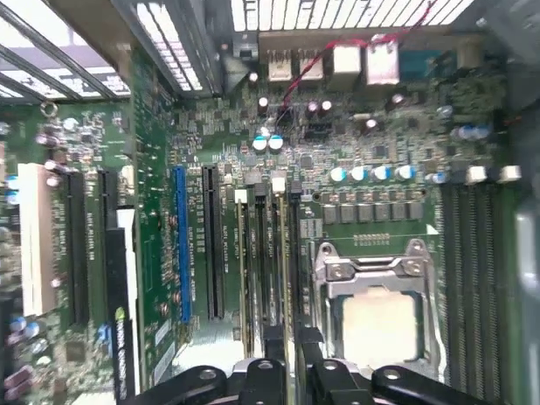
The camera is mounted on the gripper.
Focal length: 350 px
Pixel <74, 113> is how far from the camera, in centimetres? 20.8 cm
From the viewpoint of this shot, is pixel <128, 163> under 10 cm away? nope
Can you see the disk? nope
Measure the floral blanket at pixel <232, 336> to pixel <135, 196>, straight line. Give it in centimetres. not in view
Point to a circuit board. <357, 143>
